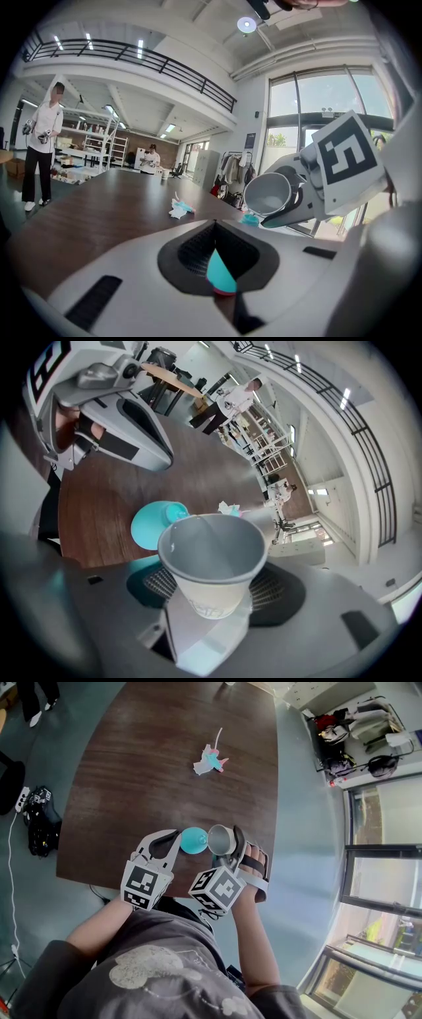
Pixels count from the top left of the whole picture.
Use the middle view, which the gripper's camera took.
1. How far into the scene is the surface at (208, 496), counting from the camera? Measure in centimeters. Number only.
35.9
2. Measure the straight-line distance from the surface at (181, 444) to the surface at (198, 468). Measure in centimeters. Number only.
12.5
3. Let me know the depth of the surface at (123, 547). Measure in centimeters. Number only.
14.9
4. Nearer to camera: the surface at (186, 497), or the surface at (198, 468)?
surface at (186, 497)
5. Which sits in front relative to the camera, the surface at (177, 497) or the surface at (181, 444)?
surface at (177, 497)
6. Estimate the distance between the camera and the surface at (190, 501). Measure in centimeters. Number only.
29.8
7. How much is the distance from the surface at (186, 497) to the surface at (123, 547)? Measure in centimeters. Number only.
20.5
8. Estimate the real-world distance between the surface at (177, 497) and the surface at (190, 501). Measure in centimeters. Number only.
4.1
